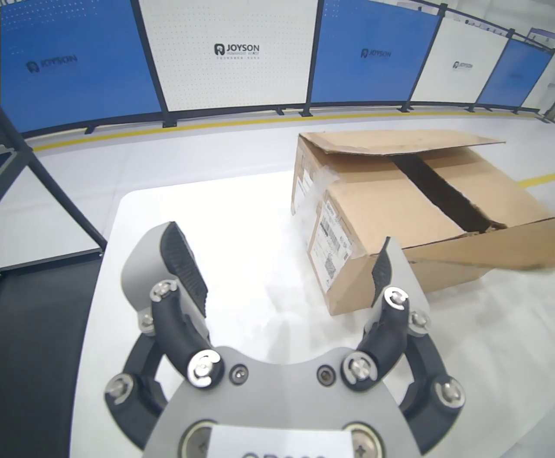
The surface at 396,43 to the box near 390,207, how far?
Roughly 2917 mm in a straight line.
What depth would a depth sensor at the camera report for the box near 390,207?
Approximately 222 mm.
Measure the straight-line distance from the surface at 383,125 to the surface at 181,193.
It comes to 2581 mm.
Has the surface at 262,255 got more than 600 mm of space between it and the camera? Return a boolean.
False
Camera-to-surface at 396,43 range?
2067 mm from the camera.
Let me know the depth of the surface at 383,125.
Depth: 2338 mm.
